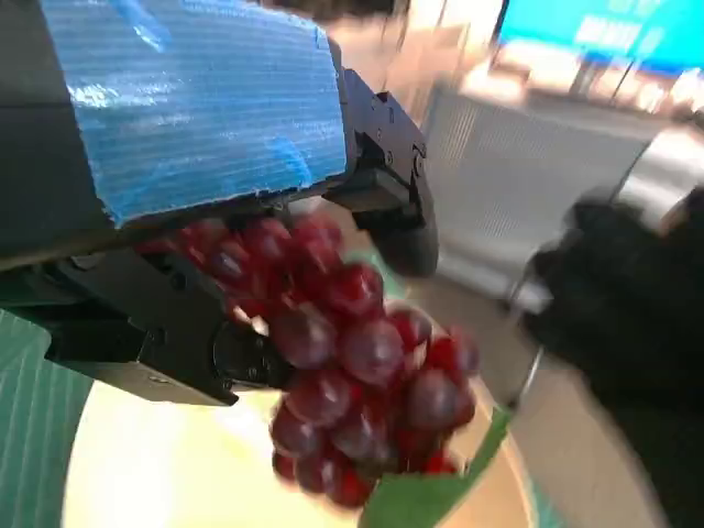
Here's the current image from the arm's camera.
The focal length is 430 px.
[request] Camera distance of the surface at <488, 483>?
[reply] The surface at <488, 483> has a depth from the camera of 9.5in.
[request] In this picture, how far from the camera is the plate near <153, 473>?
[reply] In this image, the depth of the plate near <153, 473> is roughly 9.5in.
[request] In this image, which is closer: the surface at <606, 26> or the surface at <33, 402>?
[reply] For the surface at <606, 26> versus the surface at <33, 402>, closer to the camera is the surface at <33, 402>.
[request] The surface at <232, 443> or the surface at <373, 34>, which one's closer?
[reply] Weighing the surface at <373, 34> against the surface at <232, 443> for camera distance, the nearer is the surface at <232, 443>.
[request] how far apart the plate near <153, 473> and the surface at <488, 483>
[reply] Measured in 3D, the distance from the plate near <153, 473> to the surface at <488, 483> is 7.4in.
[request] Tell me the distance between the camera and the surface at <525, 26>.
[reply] The depth of the surface at <525, 26> is 41.6in.
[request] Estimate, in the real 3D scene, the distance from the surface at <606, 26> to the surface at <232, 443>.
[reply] The Euclidean distance from the surface at <606, 26> to the surface at <232, 443> measures 47.6in.
